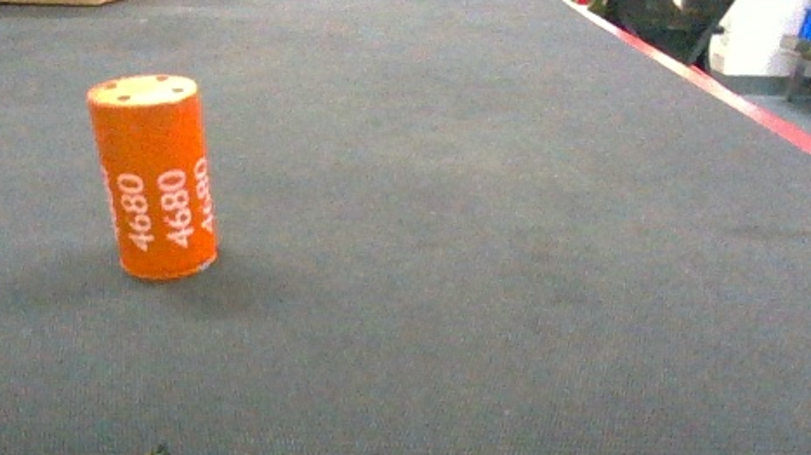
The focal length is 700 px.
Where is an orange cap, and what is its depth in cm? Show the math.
Location: (157, 176)
Edge pixels: (140, 74), (169, 281)
Size in the image = √((169 - 140)² + (281 - 74)²) = 209 px
Physical size ≈ 9.2 cm
Depth = focal length × physical size / size in the image = 700 × 9.2 / 209 = 30.8 cm
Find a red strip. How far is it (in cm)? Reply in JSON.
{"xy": [797, 131], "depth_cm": 55.6}
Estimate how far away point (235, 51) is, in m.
0.804
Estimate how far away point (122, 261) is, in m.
0.329
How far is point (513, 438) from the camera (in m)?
0.240
